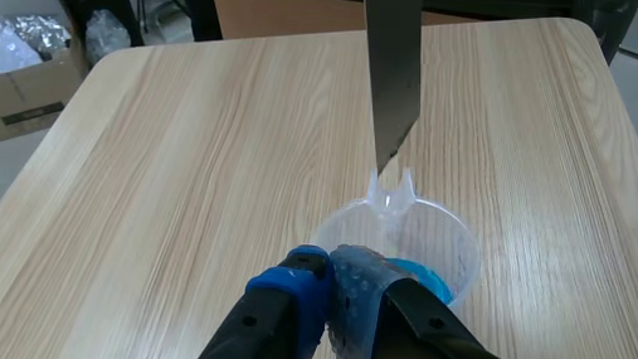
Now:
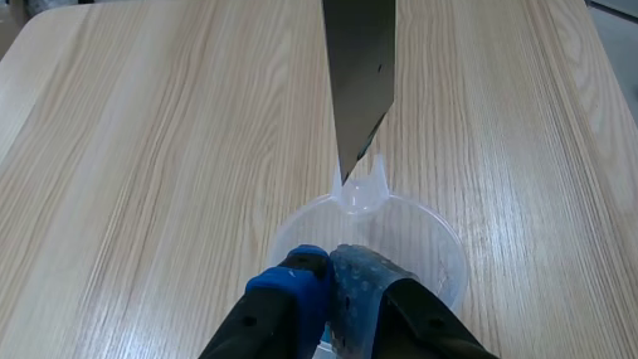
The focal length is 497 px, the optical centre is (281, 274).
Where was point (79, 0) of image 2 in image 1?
[132, 44]
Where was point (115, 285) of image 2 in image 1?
[172, 280]
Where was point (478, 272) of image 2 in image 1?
[496, 276]
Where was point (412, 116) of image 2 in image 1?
[438, 143]
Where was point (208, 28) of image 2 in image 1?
[257, 66]
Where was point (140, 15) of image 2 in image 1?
[197, 55]
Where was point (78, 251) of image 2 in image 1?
[141, 251]
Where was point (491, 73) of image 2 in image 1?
[511, 107]
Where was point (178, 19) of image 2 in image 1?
[230, 59]
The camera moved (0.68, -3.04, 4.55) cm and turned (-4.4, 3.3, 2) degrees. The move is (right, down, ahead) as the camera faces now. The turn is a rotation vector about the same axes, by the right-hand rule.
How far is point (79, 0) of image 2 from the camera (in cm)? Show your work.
Same point in image 1: (132, 44)
Lens distortion: small
Without the rotation = (132, 44) rotated by (4.4, -3.3, -2) degrees = (84, -3)
Shift in x = 84 - 79 = 5 px, too small to triangulate
Depth: about 203.6 cm
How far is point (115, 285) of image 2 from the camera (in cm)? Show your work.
Same point in image 1: (172, 280)
Lens distortion: small
Without the rotation = (172, 280) rotated by (4.4, -3.3, -2) degrees = (141, 246)
Shift in y = 246 - 285 = -39 px
Pixels from centre = 246 - 274 = -28 px
Depth = (focal length * move down - pixels from centre * move ahead) / shift = (497 * (-3.04) - (-28) * 4.55) / (-39) = (-1510.88 - (-127.4)) / (-39) = -1383.48 / (-39) = 35.5 cm
